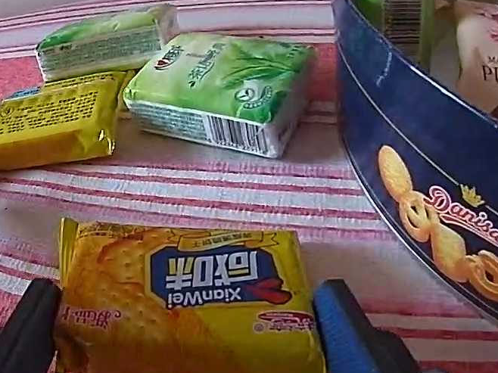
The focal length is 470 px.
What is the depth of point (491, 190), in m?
0.094
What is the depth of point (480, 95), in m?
0.121
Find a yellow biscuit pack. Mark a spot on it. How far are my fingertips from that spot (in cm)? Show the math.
Where the fingertips would meet: at (186, 293), depth: about 12.9 cm
Yellow biscuit pack: at (192, 303), depth: about 11.2 cm
Ahead = object depth - fingertip depth = 11.2 - 12.9 = -1.7 cm
Right of the fingertips: about 0.1 cm
Down from the fingertips: about -0.2 cm
Straight-line distance = sqrt(ahead^2 + right^2 + down^2) = sqrt((-1.7)^2 + 0.1^2 + (-0.2)^2) = 1.7 cm
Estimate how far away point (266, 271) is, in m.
0.120
